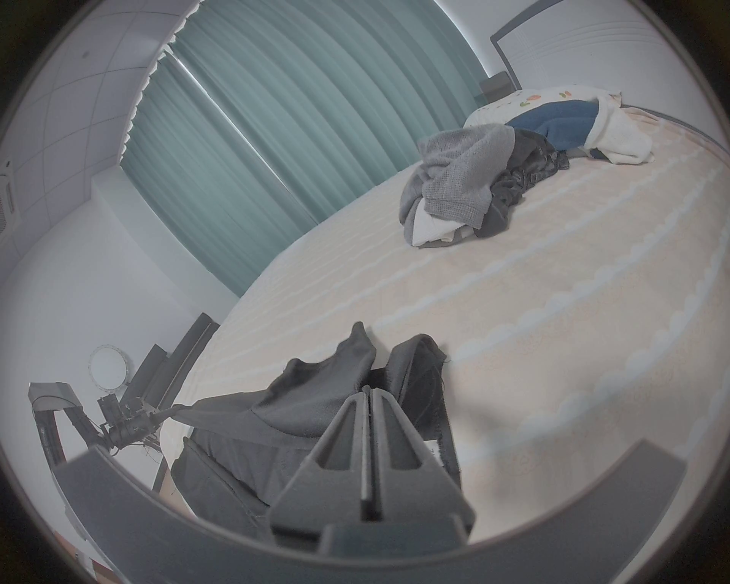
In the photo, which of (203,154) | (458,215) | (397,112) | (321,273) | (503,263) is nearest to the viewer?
(503,263)

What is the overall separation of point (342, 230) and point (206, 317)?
2226 millimetres

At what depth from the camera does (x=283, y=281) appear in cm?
71.9

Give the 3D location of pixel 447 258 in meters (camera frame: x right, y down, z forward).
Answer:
(0.113, -0.044, 0.251)

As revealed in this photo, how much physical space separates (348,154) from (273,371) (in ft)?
4.845

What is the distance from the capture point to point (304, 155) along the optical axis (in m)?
1.279

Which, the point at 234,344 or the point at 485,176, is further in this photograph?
the point at 234,344

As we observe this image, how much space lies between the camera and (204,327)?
1872mm

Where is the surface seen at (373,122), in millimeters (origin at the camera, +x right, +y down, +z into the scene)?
(68, -1159, 1091)

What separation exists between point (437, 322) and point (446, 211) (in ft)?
0.459

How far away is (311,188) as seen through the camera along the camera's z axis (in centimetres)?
144.8

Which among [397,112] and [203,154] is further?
[203,154]

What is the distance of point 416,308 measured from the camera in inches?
8.85

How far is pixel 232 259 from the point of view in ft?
6.640

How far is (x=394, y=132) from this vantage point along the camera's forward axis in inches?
44.23

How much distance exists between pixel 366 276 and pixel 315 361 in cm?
16.8

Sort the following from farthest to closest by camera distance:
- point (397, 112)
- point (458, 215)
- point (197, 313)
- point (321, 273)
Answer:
1. point (197, 313)
2. point (397, 112)
3. point (321, 273)
4. point (458, 215)

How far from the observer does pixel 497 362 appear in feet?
0.425

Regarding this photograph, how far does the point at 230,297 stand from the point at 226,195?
133.5 cm

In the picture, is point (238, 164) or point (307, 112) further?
point (238, 164)

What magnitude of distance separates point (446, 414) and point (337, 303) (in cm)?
25.3

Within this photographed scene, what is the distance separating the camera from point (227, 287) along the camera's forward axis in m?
2.293

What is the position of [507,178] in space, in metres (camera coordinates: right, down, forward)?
(0.220, -0.173, 0.235)
